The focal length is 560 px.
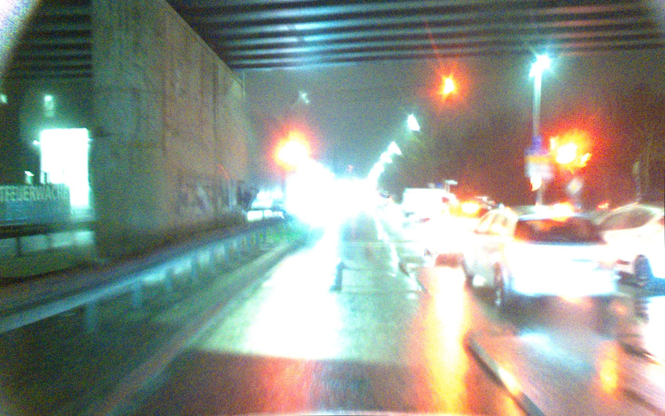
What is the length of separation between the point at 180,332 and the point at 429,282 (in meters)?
5.56

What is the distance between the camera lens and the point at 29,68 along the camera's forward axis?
16.8m

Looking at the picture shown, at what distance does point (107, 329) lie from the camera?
5.81 m

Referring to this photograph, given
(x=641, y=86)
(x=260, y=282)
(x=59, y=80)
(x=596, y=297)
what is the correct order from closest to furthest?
(x=596, y=297) < (x=260, y=282) < (x=59, y=80) < (x=641, y=86)

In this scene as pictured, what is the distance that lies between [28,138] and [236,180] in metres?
52.5

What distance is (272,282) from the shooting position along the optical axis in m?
10.1

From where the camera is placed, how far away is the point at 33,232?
14.8 meters

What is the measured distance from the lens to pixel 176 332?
19.3 ft

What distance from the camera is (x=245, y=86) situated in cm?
1723

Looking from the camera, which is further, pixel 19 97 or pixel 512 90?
pixel 19 97

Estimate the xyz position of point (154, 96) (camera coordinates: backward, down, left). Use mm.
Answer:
(-9409, -1734, 3085)

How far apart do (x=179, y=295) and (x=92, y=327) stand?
227cm

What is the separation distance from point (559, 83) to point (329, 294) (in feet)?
115

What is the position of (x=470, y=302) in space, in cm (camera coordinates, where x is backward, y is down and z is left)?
(-836, 139, -199)

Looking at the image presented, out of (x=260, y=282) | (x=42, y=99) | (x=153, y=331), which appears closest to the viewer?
(x=153, y=331)

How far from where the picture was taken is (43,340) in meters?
5.43

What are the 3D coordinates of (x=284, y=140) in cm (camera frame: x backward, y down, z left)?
(-2347, -254, 223)

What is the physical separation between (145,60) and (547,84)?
35.1 m

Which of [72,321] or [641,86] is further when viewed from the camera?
[641,86]

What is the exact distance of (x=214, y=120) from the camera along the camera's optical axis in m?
13.3

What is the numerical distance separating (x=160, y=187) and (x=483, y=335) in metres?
5.84

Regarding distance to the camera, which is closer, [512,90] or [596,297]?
[596,297]

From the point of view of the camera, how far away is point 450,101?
75.7 ft
